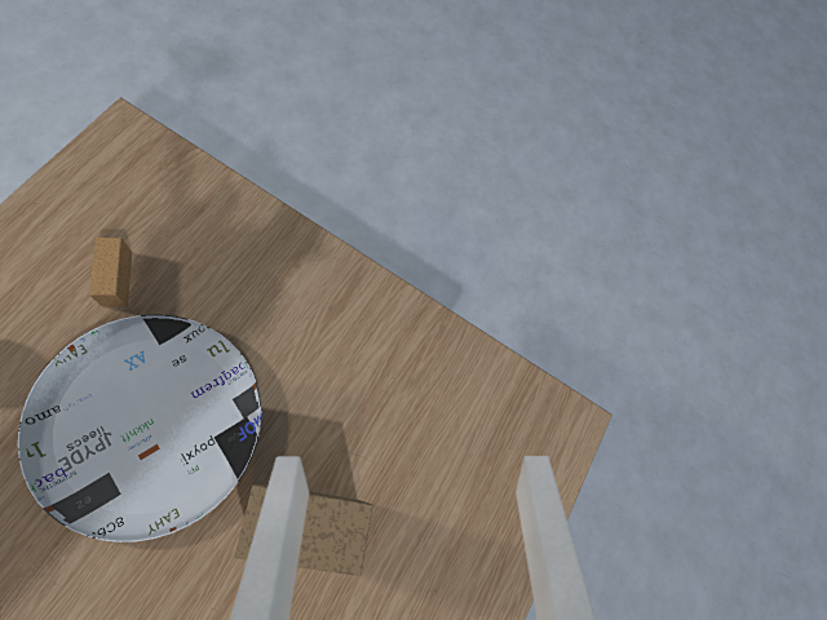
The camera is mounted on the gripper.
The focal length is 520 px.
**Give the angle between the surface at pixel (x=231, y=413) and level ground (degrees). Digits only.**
0

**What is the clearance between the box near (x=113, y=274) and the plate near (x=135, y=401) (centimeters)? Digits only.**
1.7

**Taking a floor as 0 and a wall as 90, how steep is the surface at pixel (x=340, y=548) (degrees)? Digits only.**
0

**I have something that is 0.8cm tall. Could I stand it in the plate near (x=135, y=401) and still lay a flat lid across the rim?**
yes

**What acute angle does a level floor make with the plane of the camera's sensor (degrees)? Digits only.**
21

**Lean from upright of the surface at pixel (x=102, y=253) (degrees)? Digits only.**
90

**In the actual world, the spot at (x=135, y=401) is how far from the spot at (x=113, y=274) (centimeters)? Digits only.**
11.5

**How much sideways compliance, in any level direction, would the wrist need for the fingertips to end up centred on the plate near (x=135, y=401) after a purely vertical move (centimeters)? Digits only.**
16.9

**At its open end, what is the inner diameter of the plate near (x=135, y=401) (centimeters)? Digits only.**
19.1

